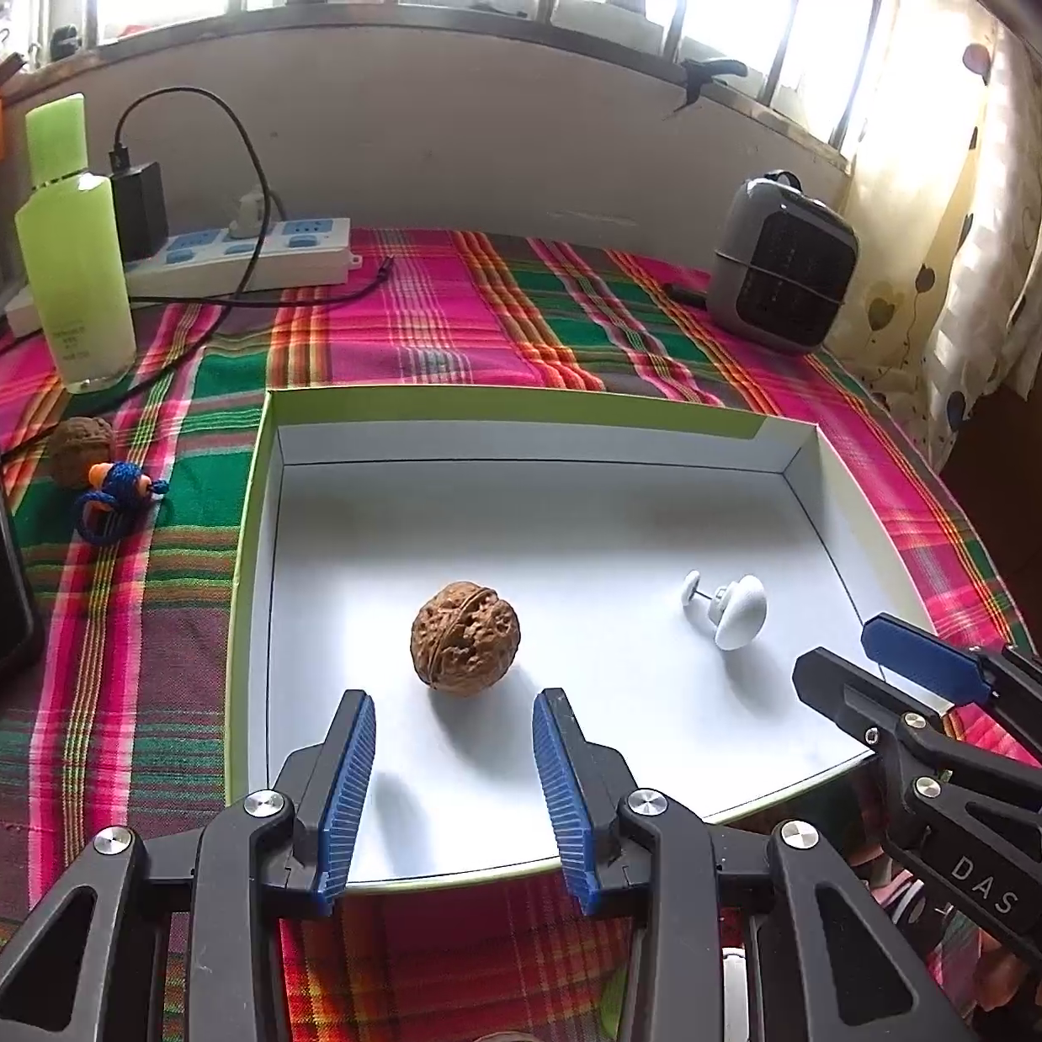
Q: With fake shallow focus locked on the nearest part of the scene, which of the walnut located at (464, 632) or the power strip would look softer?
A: the power strip
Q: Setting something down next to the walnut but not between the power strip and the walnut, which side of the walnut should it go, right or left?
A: right
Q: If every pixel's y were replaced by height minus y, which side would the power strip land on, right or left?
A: left
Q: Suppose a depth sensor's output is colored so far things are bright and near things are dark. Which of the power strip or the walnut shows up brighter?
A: the power strip
